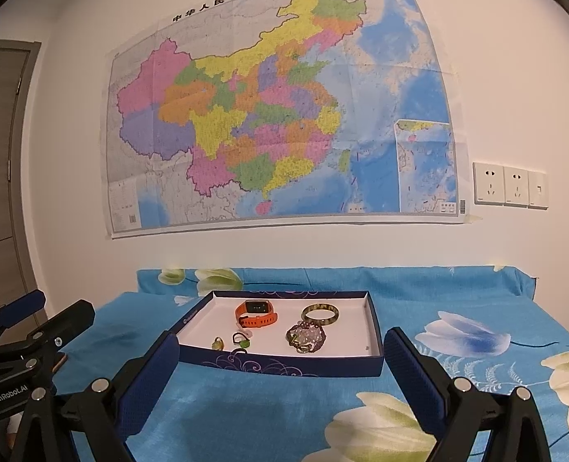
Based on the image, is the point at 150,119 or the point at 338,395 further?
the point at 150,119

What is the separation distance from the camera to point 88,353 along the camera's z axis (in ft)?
0.939

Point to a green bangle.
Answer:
(319, 314)

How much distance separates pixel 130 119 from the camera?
1.871 ft

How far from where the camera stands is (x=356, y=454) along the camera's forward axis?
0.145 metres

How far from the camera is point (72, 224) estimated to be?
704 millimetres

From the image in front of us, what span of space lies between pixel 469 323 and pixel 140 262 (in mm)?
788

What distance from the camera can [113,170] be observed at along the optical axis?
2.004ft

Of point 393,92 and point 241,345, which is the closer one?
point 241,345

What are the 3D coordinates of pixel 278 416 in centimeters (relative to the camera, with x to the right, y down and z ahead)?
(-0.6, 18.3, 20.2)

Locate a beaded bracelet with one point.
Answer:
[306, 339]

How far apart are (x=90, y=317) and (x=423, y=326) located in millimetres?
405

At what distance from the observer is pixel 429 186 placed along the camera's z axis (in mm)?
444

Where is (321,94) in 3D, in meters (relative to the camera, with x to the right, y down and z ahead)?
(0.075, -0.282, 0.459)

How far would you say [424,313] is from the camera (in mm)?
362

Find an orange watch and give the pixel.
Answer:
(256, 314)

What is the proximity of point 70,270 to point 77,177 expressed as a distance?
1.285 feet

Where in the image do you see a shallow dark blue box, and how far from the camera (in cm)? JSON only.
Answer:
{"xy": [278, 367], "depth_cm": 26.4}

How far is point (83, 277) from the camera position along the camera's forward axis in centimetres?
73.3

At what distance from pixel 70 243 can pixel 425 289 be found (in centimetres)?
115.7

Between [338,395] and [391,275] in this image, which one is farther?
[391,275]
